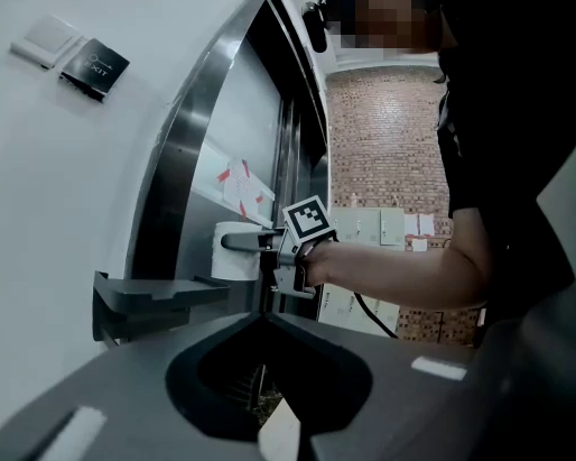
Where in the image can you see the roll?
(234, 255)

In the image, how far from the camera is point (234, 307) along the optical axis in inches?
13.44

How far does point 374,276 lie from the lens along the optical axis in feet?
0.698

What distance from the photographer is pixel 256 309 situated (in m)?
0.407

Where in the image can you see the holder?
(144, 300)

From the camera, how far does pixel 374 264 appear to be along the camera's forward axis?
0.216 m

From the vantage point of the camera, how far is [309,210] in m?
0.244

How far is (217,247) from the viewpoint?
25.1cm

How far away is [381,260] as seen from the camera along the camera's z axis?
0.215 m

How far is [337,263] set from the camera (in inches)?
9.15
